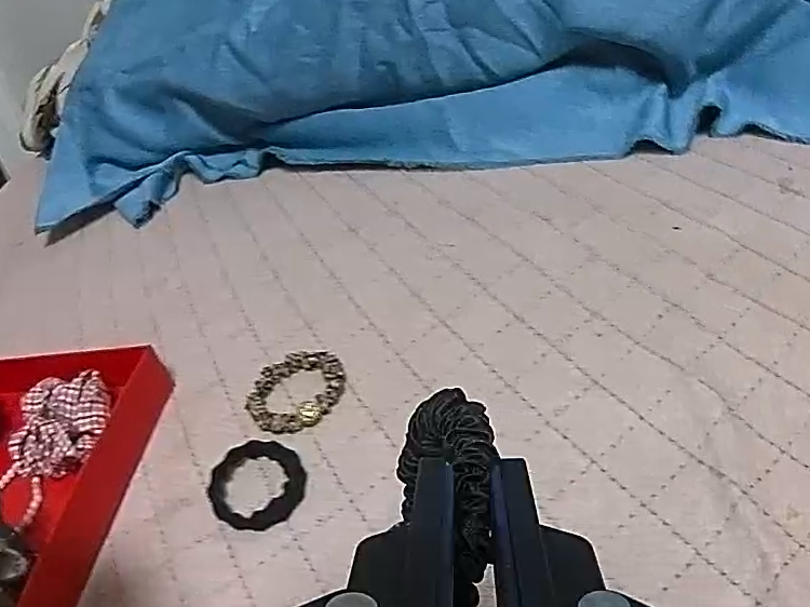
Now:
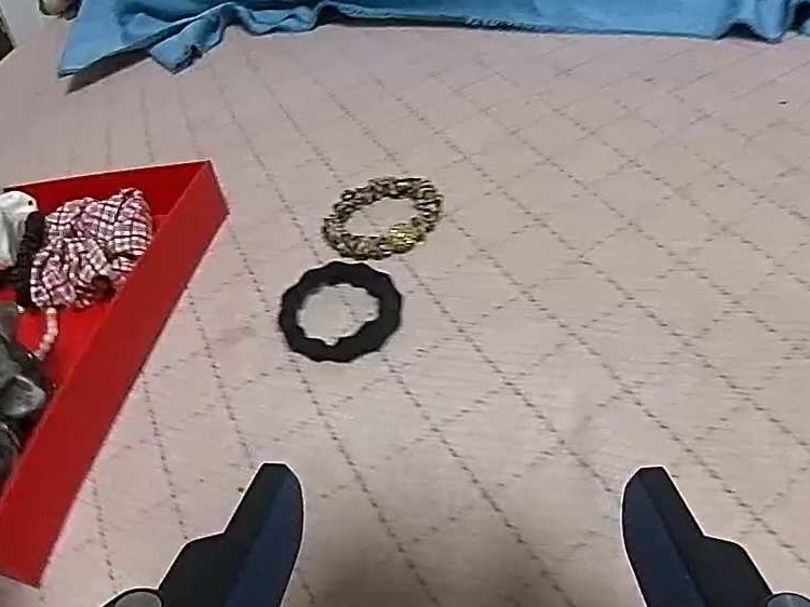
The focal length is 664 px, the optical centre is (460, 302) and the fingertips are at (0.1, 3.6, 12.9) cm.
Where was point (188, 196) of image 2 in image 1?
[136, 376]
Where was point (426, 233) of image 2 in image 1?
[330, 407]
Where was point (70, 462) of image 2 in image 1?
out of view
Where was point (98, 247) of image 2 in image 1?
[64, 430]
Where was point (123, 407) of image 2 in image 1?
[91, 572]
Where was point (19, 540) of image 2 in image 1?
out of view
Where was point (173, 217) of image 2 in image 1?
[124, 398]
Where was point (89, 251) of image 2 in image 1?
[57, 434]
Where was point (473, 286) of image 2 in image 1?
[365, 458]
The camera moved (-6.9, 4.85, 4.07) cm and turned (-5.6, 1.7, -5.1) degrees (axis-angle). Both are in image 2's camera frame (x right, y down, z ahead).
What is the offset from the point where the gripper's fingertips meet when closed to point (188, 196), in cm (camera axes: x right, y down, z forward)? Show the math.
In image 1: (136, 376)
Lens distortion: too large to triangulate
Depth by eye ≈ 31.7 cm
Right of the camera ≈ -13.9 cm
Down from the camera ≈ -5.5 cm
From the fingertips = (right, down, depth) − fingertips = (-13.9, -5.5, 31.7) − (0.1, 3.6, 12.9) = (-14.0, -9.1, 18.8) cm
Between the fingers? no
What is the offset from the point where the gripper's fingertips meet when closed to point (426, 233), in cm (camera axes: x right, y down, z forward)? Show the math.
In image 1: (330, 407)
Lens distortion: small
With the camera's turn undone = (330, 407) rotated by (5.6, -1.7, 5.1) degrees = (305, 329)
Disparity in x = 305 − 426 = -121 px
Pixels from centre = 305 − 460 = -155 px
Depth = (focal length × move right − pixels from centre × move ahead) ÷ disparity = (664 × (-6.9) − (-155) × 4.07) ÷ (-121) = (-4581.6 − (-630.85)) ÷ (-121) = -3950.75 ÷ (-121) = 32.7 cm
Right of the camera = (x − centre x) × depth ÷ focal length = (426 − 460) × 32.7 ÷ 664 = -1.7 cm
Down from the camera = (y − centre y) × depth ÷ focal length = (233 − 302) × 32.7 ÷ 664 = -3.4 cm
From the fingertips = (right, down, depth) − fingertips = (-1.7, -3.4, 32.7) − (0.1, 3.6, 12.9) = (-1.8, -7.0, 19.8) cm
Between the fingers? no
